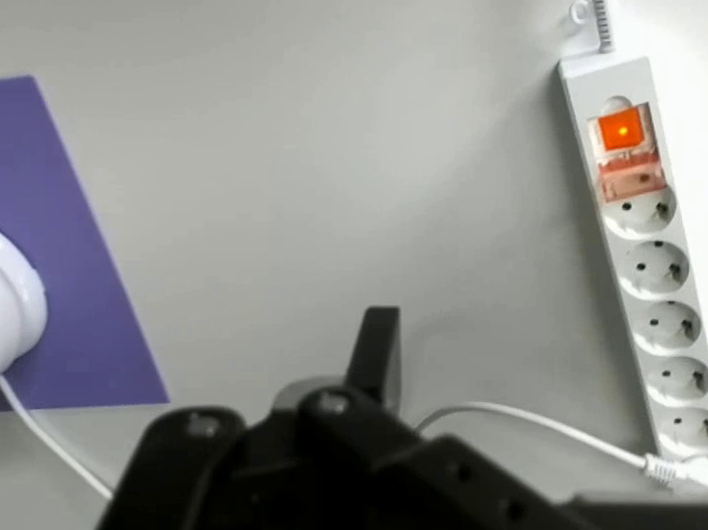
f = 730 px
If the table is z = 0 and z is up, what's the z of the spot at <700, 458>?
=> Its height is 37 mm.
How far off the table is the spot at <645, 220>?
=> It's 27 mm up.
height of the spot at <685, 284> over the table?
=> Its height is 35 mm.
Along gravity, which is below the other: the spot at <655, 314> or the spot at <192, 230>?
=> It's the spot at <192, 230>.
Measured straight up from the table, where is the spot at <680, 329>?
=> It's 23 mm up.
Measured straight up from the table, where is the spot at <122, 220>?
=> It's 0 mm up.
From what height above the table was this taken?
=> It's 418 mm up.
